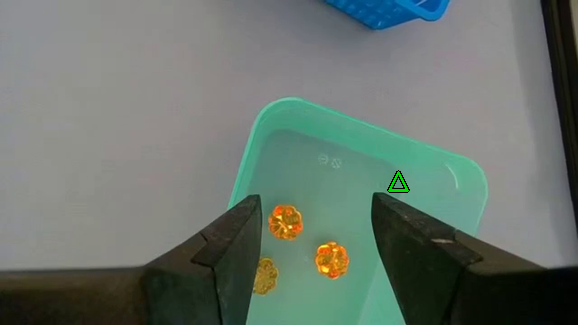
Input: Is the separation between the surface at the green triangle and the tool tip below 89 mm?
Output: no
